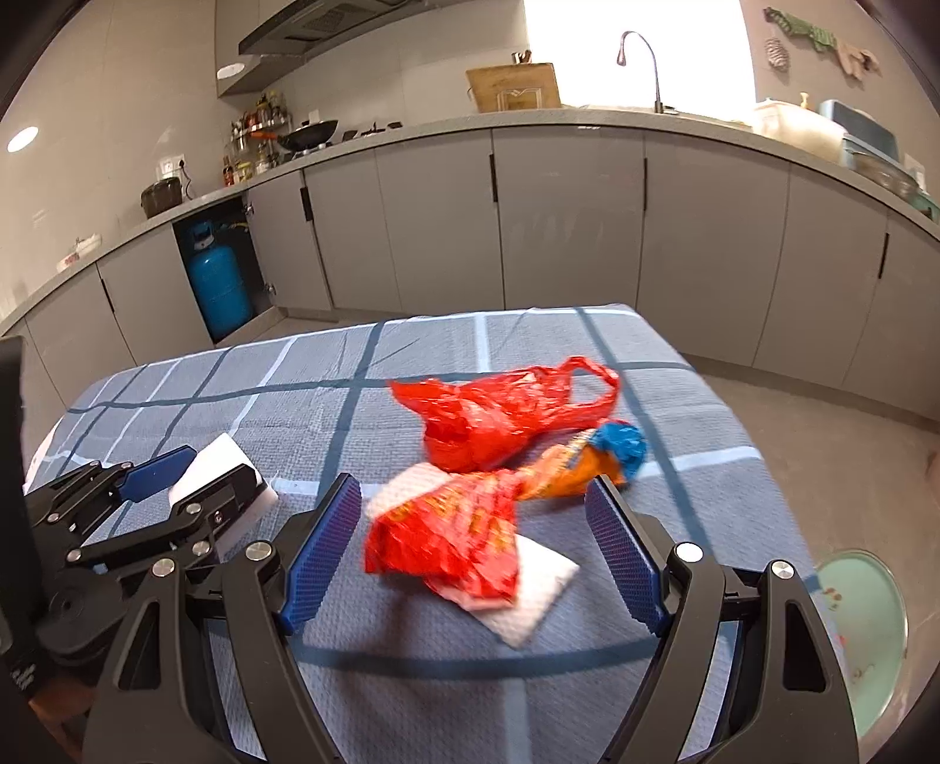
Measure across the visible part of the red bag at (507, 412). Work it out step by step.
Real size ≈ 5.0 cm
Opposite edges: (502, 374), (513, 457)
Size in pixels = √((513 − 502)² + (457 − 374)²) = 84 px
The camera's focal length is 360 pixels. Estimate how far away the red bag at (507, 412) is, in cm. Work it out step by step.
Distance = focal length × real size ÷ size in pixels = 360 × 5.0 ÷ 84 = 21.4 cm
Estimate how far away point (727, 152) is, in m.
0.60
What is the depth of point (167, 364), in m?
0.39
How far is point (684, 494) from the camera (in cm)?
17.6
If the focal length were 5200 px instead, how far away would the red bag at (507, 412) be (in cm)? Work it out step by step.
Distance = focal length × real size ÷ size in pixels = 5200 × 5.0 ÷ 84 = 309.5 cm
